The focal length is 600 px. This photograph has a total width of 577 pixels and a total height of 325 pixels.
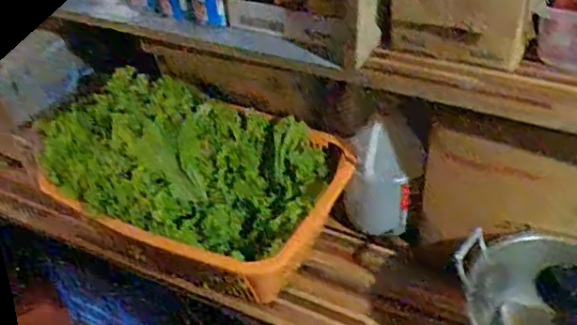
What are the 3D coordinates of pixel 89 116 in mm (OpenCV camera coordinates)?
(-348, -80, 1043)

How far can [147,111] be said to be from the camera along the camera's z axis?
1.027m

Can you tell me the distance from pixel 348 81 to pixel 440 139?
167 millimetres

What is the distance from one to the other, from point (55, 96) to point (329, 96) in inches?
20.54

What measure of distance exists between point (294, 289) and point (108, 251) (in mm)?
346

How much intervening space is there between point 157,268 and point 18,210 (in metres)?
0.338

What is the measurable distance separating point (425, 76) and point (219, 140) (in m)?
0.387

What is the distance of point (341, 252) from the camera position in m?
1.099

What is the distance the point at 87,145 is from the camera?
1.018 meters

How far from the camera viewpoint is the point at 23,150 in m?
1.111

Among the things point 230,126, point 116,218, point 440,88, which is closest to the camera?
point 440,88

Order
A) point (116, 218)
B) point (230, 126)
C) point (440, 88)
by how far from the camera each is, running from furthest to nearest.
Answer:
1. point (230, 126)
2. point (116, 218)
3. point (440, 88)

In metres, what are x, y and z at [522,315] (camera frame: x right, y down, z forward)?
(0.382, 0.249, 0.971)

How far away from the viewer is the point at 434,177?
98.6 cm

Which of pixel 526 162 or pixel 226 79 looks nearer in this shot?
pixel 526 162

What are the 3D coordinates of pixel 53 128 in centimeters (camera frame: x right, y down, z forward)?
(-41.5, -6.0, 104.9)

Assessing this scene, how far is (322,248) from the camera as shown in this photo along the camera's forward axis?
1.091m

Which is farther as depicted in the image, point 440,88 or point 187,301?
point 187,301

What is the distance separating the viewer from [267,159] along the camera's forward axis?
112.3 cm

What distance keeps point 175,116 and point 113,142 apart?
0.119 meters

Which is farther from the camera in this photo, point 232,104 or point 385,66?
point 232,104

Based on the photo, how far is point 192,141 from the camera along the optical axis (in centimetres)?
102.2

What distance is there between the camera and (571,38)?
2.716 ft
